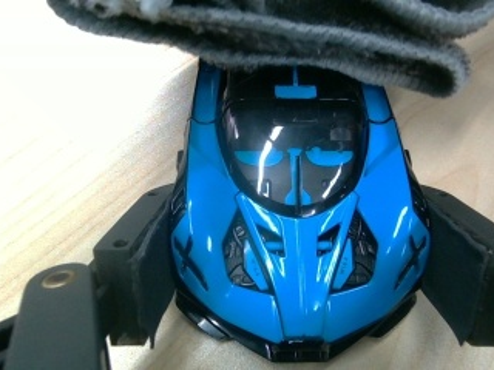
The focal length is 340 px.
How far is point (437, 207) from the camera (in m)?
0.08
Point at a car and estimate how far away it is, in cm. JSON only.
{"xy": [298, 221], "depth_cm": 7.8}
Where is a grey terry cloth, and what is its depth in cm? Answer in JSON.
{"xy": [380, 40], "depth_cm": 8.4}
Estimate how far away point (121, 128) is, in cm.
13.1
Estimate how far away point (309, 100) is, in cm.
8.7
